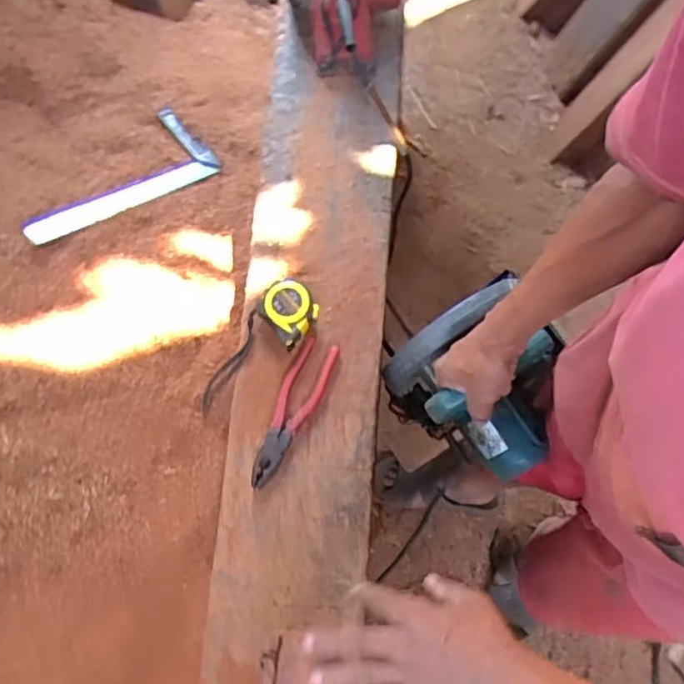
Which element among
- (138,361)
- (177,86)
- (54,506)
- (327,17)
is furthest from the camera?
(177,86)

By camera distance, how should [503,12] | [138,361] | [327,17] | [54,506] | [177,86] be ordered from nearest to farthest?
[54,506], [138,361], [327,17], [177,86], [503,12]

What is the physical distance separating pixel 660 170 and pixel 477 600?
370 mm

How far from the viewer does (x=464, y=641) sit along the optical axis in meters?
0.49

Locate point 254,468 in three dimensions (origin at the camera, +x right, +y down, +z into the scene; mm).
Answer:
(-102, 151, 713)

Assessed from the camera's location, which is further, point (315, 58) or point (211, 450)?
point (315, 58)

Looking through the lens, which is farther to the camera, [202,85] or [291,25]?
[202,85]

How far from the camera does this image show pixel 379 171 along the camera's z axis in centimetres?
88.5

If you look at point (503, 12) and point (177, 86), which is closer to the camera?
point (177, 86)

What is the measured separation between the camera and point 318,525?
70.8 cm

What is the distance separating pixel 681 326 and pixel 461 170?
1.31 meters

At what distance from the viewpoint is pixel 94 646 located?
2.229ft

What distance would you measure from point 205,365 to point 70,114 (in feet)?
1.35

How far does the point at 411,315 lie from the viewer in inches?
57.49

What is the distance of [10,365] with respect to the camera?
2.467 ft

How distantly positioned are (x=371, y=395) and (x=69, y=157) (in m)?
0.53

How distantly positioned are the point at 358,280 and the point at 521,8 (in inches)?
47.12

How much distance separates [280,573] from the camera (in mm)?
680

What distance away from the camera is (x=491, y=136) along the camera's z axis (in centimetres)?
160.7

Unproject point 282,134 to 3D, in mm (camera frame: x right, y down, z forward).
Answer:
(-82, -263, 892)

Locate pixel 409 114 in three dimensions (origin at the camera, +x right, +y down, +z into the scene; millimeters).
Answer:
(152, -509, 1586)

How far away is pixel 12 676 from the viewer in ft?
2.12

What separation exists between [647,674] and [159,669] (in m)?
0.96
